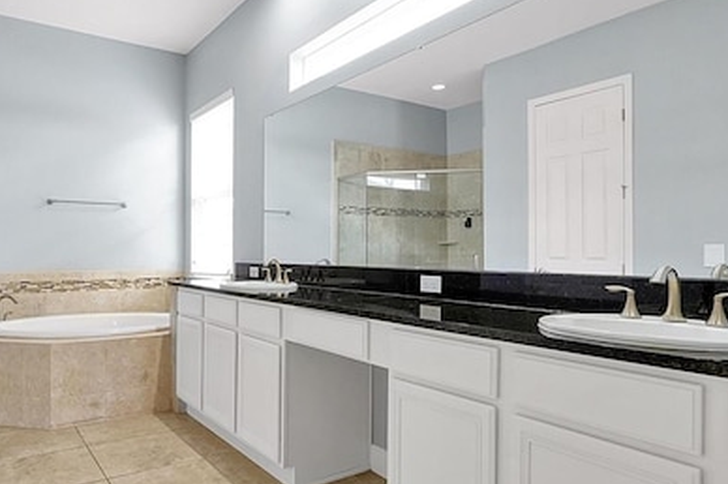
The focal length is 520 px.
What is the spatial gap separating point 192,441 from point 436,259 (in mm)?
1648

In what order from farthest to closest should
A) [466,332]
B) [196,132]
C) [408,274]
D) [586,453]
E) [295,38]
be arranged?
[196,132] → [295,38] → [408,274] → [466,332] → [586,453]

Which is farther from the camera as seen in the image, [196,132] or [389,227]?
[196,132]

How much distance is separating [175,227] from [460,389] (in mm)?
3499

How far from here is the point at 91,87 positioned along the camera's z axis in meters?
3.89

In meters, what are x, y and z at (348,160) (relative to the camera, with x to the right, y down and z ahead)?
(-0.10, -0.41, 2.64)

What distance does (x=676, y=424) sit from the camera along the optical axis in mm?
1019

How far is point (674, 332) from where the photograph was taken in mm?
1333

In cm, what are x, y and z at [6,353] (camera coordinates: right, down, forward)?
(-210, 65, 281)

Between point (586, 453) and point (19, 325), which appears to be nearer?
point (586, 453)

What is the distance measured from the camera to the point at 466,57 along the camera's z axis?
80.2 inches

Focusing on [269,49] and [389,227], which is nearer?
[389,227]

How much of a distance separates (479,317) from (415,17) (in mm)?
1350

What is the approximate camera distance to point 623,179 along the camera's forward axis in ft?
5.22

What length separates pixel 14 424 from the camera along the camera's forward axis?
278 cm

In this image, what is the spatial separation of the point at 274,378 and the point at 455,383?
0.99m

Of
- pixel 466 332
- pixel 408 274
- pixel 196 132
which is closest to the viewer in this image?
pixel 466 332

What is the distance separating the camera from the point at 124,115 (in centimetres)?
406

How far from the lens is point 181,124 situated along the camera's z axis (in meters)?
4.37

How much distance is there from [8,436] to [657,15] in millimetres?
3390

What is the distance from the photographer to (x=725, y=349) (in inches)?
40.8

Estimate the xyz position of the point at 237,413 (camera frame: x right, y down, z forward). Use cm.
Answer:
(-60, 81, 239)

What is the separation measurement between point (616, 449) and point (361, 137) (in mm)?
1802
